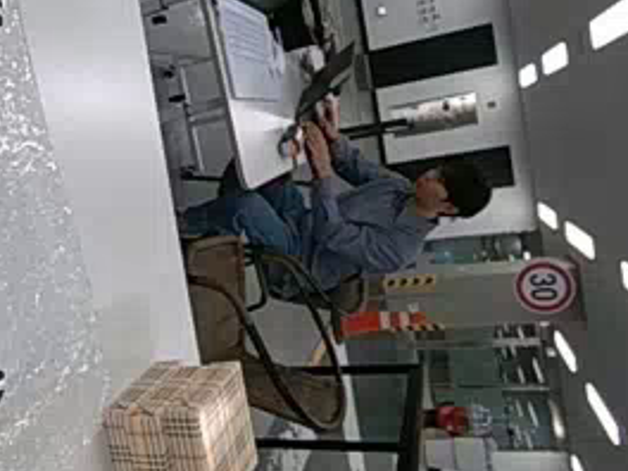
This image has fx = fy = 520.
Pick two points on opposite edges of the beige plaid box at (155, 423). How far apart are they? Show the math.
True span ≈ 12.9 cm
Opposite edges: (105, 423), (248, 423)
Apparent span = 248 − 105 = 143 px
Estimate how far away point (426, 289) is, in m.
7.200
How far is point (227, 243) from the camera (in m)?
1.679
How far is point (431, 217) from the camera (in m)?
1.914
